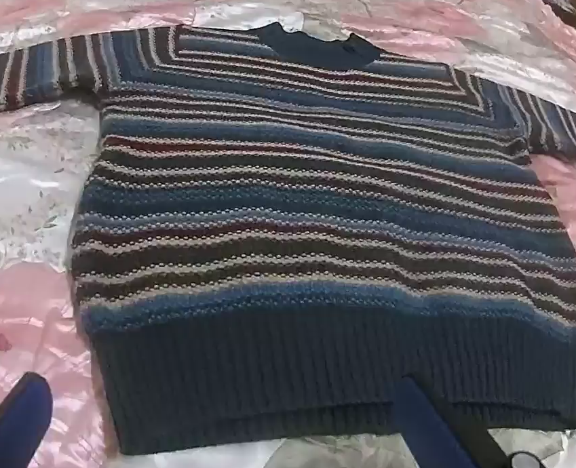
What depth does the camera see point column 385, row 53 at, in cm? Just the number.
58.5
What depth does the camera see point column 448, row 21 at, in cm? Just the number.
72.3
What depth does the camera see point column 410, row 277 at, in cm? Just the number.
33.2
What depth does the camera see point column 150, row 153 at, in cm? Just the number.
36.0
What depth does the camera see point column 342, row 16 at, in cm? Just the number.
64.7
